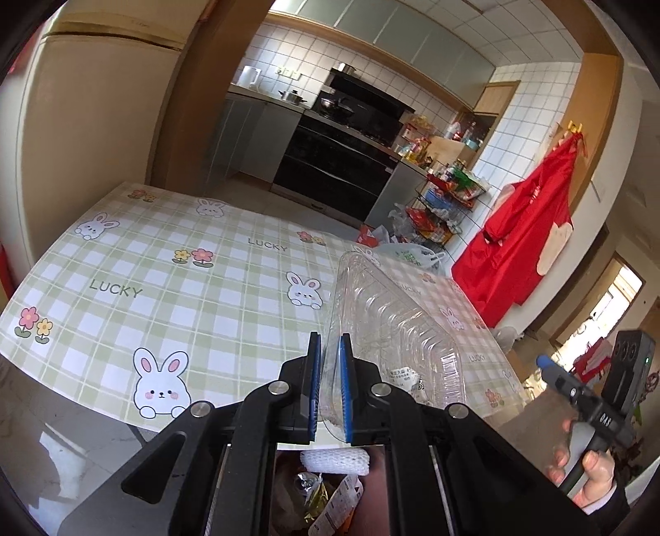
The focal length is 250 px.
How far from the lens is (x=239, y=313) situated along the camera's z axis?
0.37 m

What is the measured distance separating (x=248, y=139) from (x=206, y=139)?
1135 mm

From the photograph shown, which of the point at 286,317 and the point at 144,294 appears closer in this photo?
the point at 144,294

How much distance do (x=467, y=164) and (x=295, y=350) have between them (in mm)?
2044

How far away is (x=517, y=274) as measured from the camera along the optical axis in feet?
2.83

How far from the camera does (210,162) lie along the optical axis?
125.9 centimetres

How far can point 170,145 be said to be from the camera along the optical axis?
0.62 metres

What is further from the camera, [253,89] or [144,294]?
[253,89]

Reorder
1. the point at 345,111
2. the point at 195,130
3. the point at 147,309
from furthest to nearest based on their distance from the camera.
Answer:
the point at 345,111, the point at 195,130, the point at 147,309

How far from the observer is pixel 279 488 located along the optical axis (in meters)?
0.33

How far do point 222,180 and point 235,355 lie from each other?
1.71m

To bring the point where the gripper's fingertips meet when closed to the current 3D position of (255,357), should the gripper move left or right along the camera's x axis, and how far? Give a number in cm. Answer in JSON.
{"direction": "left", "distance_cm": 9.9}

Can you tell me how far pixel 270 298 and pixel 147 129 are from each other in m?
0.62

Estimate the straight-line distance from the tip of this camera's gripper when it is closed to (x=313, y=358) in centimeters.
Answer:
3.5

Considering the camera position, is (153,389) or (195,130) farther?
(195,130)

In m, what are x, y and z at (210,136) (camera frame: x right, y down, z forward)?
(-0.493, -0.575, 0.867)

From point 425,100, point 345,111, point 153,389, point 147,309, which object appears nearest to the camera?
point 153,389

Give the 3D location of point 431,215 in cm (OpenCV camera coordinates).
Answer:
(76.0, -42.7, 172.6)

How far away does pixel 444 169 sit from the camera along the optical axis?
1663 millimetres

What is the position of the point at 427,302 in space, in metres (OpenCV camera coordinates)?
(0.287, 0.082, 0.696)

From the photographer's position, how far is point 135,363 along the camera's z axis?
0.23m

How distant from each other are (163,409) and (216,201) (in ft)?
1.80

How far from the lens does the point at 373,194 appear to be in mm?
2168

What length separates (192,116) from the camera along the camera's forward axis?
2.097 feet

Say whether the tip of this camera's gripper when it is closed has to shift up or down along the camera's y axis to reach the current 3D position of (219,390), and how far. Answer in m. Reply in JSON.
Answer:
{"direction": "down", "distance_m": 0.105}

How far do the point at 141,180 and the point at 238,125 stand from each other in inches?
40.95

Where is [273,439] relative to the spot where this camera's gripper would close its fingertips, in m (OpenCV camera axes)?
(-0.015, 0.012, -0.071)
